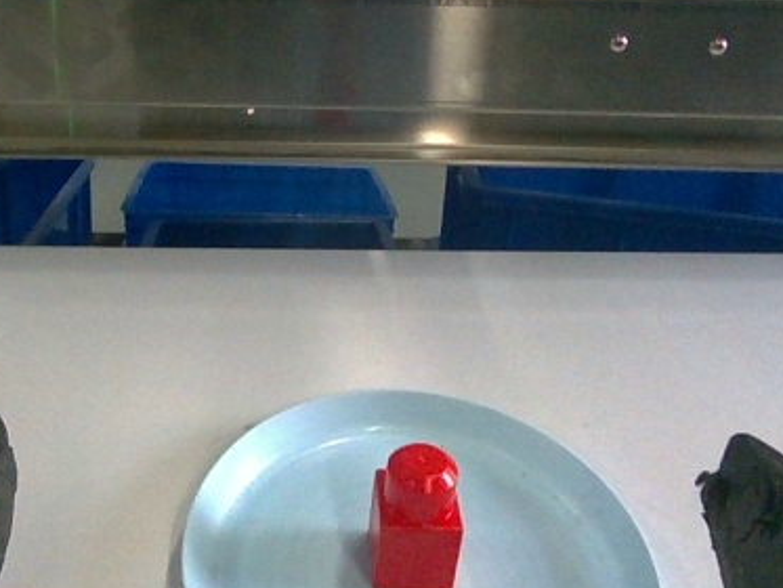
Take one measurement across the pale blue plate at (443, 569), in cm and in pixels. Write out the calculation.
Real size ≈ 18.2 cm
Opposite edges: (181, 569), (655, 569)
Apparent size = 655 − 181 = 474 px
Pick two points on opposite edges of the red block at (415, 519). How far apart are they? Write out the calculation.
Real size ≈ 3.4 cm
Opposite edges: (372, 519), (462, 519)
Apparent size = 462 − 372 = 90 px
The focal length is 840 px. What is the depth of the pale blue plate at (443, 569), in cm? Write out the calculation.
Distance from the camera = focal length × real size ÷ apparent size = 840 × 18.2 ÷ 474 = 32.3 cm
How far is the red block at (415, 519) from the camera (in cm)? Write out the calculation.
Distance from the camera = focal length × real size ÷ apparent size = 840 × 3.4 ÷ 90 = 31.7 cm
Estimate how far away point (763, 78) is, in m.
0.472
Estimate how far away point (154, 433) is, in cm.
40.6
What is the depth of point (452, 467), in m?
0.315
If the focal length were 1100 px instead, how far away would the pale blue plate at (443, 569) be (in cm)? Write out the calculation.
Distance from the camera = focal length × real size ÷ apparent size = 1100 × 18.2 ÷ 474 = 42.2 cm
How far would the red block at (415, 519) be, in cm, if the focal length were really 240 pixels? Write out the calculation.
Distance from the camera = focal length × real size ÷ apparent size = 240 × 3.4 ÷ 90 = 9.1 cm
